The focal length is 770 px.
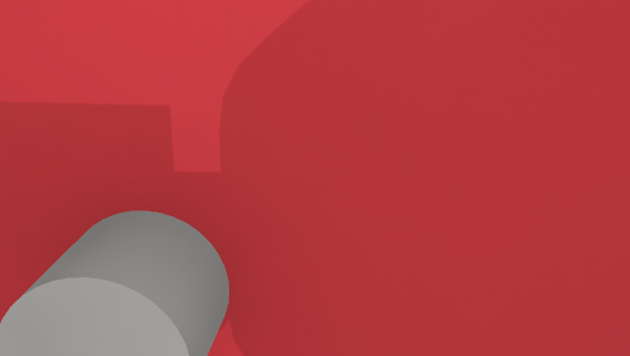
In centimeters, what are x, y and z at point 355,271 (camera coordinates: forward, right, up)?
(12.0, 0.6, -1.5)

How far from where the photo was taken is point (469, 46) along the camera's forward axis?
0.107 m

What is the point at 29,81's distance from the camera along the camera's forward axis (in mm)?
116

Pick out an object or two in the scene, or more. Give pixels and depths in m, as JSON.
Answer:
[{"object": "cap", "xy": [119, 329], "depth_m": 0.100}]

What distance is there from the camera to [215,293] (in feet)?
0.378

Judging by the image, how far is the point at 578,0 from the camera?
0.104 m

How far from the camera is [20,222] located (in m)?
0.123

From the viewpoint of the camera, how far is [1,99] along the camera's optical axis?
4.61 inches

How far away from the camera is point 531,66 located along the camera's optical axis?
0.107 meters

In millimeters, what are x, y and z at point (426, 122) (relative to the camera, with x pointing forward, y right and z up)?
(111, 16, 8)

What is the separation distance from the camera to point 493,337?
4.78 inches

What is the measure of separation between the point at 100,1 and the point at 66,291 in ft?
0.134
